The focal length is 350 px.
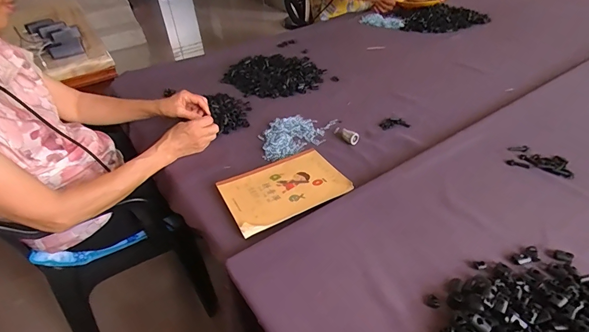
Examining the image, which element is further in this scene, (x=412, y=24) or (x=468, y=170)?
(x=412, y=24)

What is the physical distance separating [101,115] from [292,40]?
0.782m

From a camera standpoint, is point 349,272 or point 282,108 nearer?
point 349,272

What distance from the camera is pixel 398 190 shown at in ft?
1.955

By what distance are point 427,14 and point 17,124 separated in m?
1.396

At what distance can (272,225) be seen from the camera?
573 mm

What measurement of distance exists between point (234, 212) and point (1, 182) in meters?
0.357

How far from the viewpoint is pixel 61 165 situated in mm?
709

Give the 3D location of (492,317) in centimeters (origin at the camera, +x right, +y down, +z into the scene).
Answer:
(22.1, 16.9, 39.2)

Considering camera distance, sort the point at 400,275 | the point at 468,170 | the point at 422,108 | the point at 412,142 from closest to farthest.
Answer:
the point at 400,275
the point at 468,170
the point at 412,142
the point at 422,108

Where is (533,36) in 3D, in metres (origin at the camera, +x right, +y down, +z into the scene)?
(0.834, -0.451, 1.231)

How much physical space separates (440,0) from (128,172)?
137.5 centimetres

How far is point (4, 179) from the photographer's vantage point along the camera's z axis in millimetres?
545

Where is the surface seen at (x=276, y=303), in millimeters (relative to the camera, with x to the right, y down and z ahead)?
(-22, 175, 447)

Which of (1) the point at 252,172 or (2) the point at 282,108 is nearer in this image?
(1) the point at 252,172

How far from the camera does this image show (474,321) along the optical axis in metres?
0.386

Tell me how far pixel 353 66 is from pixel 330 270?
77.3cm

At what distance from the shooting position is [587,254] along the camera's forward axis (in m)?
0.469

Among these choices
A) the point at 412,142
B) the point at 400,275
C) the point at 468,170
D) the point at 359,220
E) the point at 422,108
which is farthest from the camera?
the point at 422,108

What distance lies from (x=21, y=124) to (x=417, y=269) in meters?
0.689

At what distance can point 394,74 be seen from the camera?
1.006 meters

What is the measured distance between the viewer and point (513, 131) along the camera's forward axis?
71.6 centimetres

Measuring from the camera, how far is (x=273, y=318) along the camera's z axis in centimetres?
43.6
